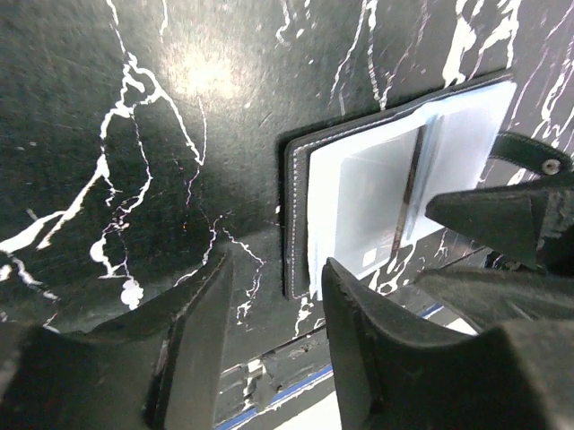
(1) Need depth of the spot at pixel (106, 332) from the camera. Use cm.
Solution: 6.7 cm.
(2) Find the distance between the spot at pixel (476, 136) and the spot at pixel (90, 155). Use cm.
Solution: 19.6 cm.
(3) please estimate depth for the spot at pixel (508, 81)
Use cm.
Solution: 20.0 cm.
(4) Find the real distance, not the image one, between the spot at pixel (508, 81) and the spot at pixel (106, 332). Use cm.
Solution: 23.4 cm.
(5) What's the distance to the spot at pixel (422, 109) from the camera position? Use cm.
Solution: 16.8 cm.
